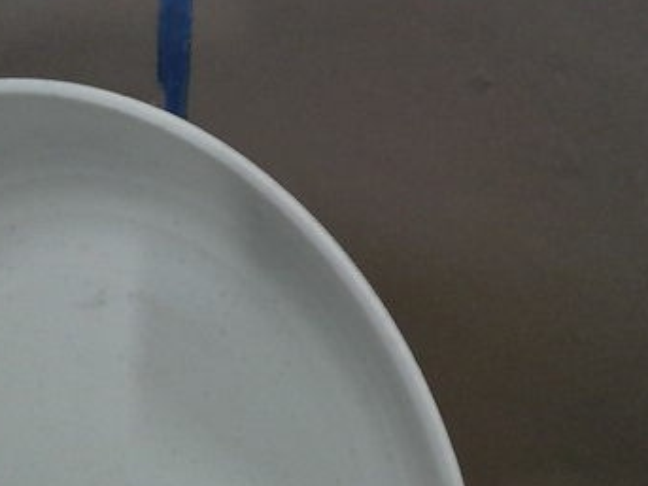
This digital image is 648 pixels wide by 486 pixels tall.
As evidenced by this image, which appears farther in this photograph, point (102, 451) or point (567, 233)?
point (102, 451)

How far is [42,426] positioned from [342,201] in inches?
3.41

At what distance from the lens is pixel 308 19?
0.20 meters

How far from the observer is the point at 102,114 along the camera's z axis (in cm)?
17.9

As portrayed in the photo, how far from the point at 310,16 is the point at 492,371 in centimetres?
9.1

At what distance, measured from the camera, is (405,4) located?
0.632 ft

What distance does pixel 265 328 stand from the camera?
0.606 ft

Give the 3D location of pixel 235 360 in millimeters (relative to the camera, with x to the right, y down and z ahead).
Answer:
(-18, 24, 189)

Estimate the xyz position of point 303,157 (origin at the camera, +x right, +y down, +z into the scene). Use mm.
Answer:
(-5, -20, 206)

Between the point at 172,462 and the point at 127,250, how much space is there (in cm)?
4.7

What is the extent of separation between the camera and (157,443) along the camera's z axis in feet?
0.65

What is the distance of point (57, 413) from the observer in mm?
210

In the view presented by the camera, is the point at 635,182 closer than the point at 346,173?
Yes

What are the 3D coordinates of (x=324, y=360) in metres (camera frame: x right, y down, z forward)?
(0.000, 0.023, 0.179)

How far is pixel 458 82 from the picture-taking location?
0.19m

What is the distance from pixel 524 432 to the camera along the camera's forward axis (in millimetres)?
189

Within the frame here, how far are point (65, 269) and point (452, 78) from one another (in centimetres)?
9.8

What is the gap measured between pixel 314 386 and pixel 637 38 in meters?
0.10

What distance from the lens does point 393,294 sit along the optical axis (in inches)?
7.84
